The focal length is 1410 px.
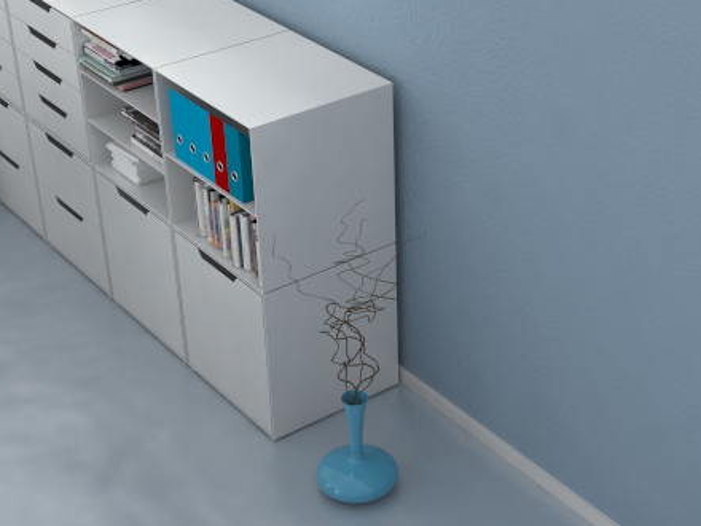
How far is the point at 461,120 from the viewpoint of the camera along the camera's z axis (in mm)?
4220

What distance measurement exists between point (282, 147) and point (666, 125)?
1.23 meters

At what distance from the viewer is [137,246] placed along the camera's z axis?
16.9 ft

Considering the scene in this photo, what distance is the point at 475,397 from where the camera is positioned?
4.65m

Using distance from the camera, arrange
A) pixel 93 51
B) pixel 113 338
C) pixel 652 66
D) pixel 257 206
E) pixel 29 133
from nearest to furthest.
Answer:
pixel 652 66 < pixel 257 206 < pixel 93 51 < pixel 113 338 < pixel 29 133

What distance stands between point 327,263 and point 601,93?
1216 millimetres

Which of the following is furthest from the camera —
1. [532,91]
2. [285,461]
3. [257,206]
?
[285,461]

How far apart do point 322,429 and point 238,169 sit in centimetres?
99

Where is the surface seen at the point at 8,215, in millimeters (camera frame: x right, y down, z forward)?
(-1463, -200, 6149)

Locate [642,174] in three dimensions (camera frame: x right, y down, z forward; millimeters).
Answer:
(759, -229, 3642)

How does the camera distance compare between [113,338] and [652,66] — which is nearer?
[652,66]

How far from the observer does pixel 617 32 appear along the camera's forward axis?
11.7 ft

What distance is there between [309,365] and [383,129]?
83 cm

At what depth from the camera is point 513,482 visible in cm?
449

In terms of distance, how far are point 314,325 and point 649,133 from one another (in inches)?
57.6

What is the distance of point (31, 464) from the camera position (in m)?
4.66

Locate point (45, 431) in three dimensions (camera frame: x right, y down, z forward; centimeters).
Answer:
(-103, 57, 482)

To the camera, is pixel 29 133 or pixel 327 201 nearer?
pixel 327 201

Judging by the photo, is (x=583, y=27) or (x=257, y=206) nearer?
(x=583, y=27)

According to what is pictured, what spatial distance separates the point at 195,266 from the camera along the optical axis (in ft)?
15.7

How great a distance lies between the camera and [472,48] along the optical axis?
4.06 metres

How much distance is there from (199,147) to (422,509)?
1335 mm

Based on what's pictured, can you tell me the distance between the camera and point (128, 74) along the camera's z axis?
4.85 metres
